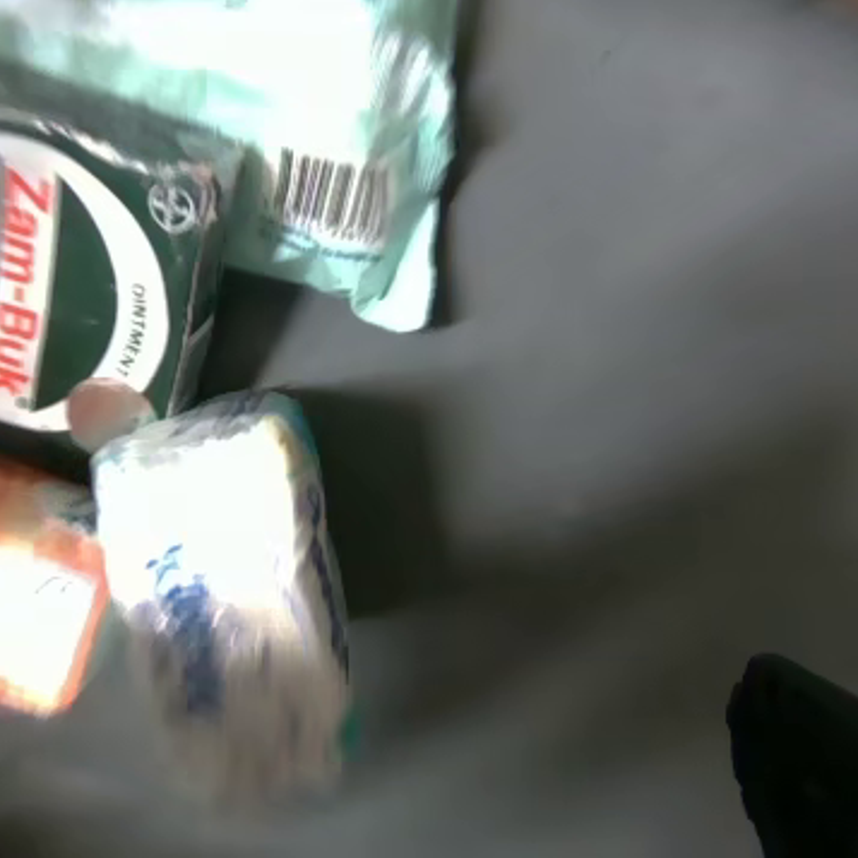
What's the remaining forward stroke to the pale green packet?
Options: 50 mm | 76 mm

76 mm

Looking at the wrist feed, should the fingers be moved up or down to point at the pale green packet?
Options: down | up

up

How far across, left or right, is the pale green packet from the jaws (millimetres)?

left 6 mm

